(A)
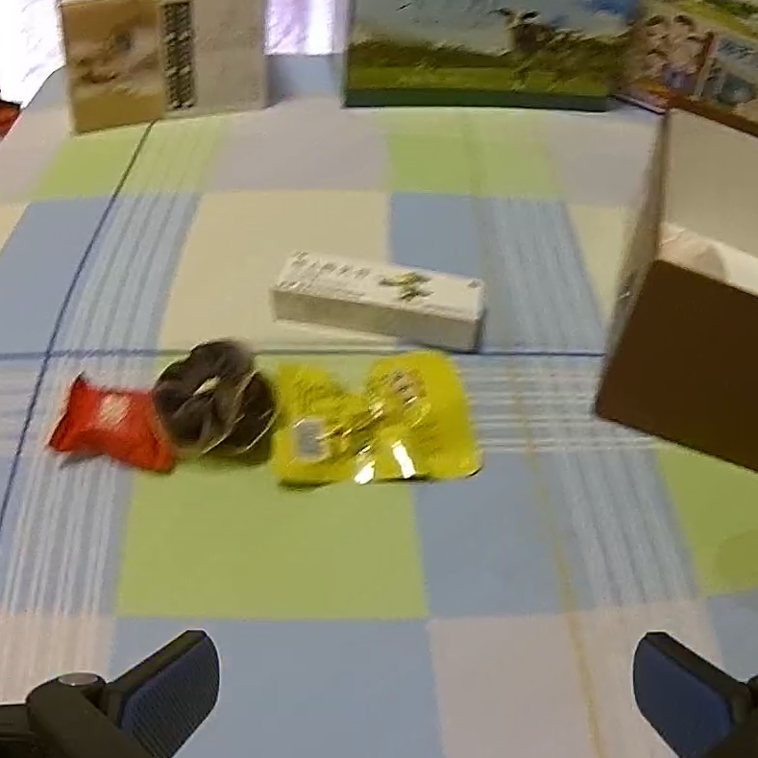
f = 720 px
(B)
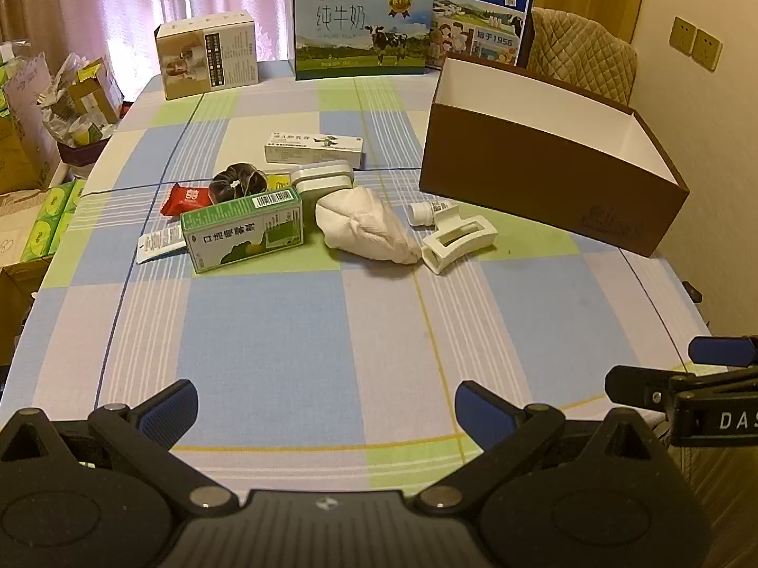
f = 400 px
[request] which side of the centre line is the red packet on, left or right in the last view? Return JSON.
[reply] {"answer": "left"}
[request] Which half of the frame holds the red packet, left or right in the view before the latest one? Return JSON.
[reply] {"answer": "left"}
